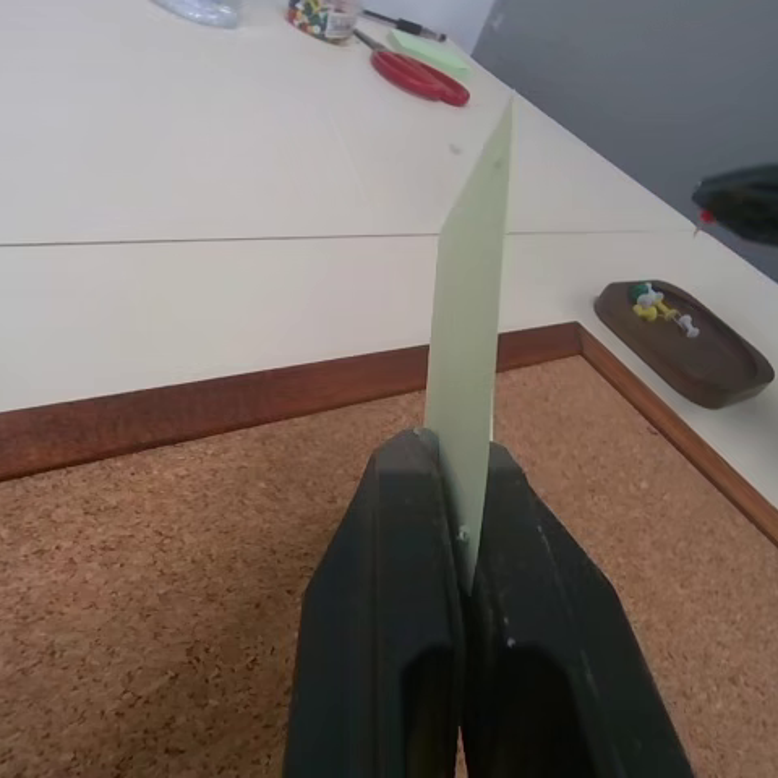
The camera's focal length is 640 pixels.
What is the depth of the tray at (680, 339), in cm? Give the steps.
Actual size ≈ 9.3 cm
Edges: (613, 282), (748, 398)
Size in the image = √((748 − 613)² + (398 − 282)²) = 178 px
Depth = focal length × actual size ÷ size in the image = 640 × 9.3 ÷ 178 = 33.4 cm
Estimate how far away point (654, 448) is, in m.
0.24
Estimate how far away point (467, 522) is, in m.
0.07
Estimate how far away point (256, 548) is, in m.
0.14
